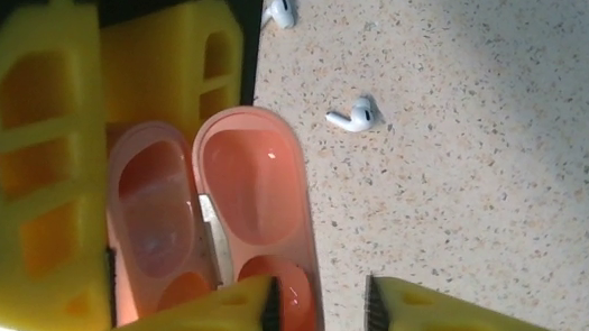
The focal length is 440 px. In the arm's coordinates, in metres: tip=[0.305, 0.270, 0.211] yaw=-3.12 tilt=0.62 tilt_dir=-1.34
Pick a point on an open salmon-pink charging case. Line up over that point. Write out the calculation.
Open salmon-pink charging case: pixel (251, 199)
Spot straight below the gripper: (324, 297)
Error right in the image ≈ -0.012 m
Error up in the image ≈ 0.020 m
Image right, in the arm's axes = (cos(yaw), sin(yaw)) = (cos(-3.12), sin(-3.12)) = (-1.000, -0.022)
Image up, in the arm's axes = (-sin(yaw), cos(yaw)) = (0.022, -1.000)
Move = error right · image right + error up · image up = -0.012 · (-1.000, -0.022) + 0.020 · (0.022, -1.000) = (0.012, -0.020) m
Goal = tip + move = (0.305, 0.270) + (0.012, -0.020) = (0.317, 0.250) m
Length of the move = √(0.012² + (-0.020)²) = 0.023 m
Lined up before the move (within 0.02 m)? 0.023 ≥ 0.02, so no
